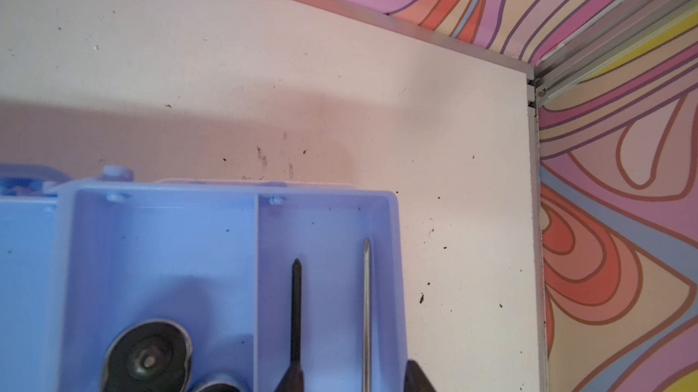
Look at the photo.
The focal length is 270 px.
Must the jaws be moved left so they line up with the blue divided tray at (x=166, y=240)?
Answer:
Yep
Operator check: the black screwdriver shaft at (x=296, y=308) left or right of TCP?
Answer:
Left
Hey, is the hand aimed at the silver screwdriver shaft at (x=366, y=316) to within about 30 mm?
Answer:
Yep
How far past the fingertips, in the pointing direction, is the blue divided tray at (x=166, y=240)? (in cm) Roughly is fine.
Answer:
4 cm
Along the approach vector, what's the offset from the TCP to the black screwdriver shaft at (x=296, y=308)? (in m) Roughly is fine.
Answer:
0.03 m
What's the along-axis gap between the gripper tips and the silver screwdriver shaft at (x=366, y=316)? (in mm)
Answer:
38 mm
